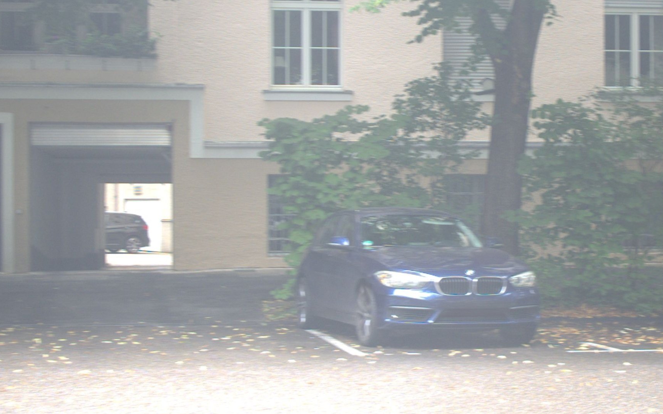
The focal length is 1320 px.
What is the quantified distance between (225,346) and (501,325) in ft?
9.05

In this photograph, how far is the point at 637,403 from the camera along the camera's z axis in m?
9.03

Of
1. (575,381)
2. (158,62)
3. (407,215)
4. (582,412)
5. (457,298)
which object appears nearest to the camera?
(582,412)

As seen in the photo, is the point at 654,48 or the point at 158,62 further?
the point at 654,48

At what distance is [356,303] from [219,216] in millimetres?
9744

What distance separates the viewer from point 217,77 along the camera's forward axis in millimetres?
23160

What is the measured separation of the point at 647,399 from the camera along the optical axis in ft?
30.5

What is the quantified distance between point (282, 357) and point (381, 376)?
6.44 ft

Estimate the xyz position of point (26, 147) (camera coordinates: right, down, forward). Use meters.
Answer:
(-5.25, -1.02, 22.63)

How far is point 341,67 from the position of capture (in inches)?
1044

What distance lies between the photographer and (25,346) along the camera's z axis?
13.2 m

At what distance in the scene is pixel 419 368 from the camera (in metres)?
11.1

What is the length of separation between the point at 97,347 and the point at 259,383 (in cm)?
333

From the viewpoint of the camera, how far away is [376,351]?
12.8 m

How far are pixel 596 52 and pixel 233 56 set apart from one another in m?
6.62

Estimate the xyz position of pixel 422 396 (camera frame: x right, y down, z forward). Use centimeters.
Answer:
(65, 135, 947)

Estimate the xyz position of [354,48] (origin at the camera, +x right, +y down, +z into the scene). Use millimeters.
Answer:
(421, -2820, 23553)

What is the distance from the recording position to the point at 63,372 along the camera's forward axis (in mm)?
10880

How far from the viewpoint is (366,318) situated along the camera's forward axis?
1338 cm

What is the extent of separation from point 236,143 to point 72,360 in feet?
38.5

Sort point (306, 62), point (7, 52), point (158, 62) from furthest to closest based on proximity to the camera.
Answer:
point (306, 62), point (7, 52), point (158, 62)

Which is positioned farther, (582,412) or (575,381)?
(575,381)

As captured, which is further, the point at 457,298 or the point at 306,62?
the point at 306,62
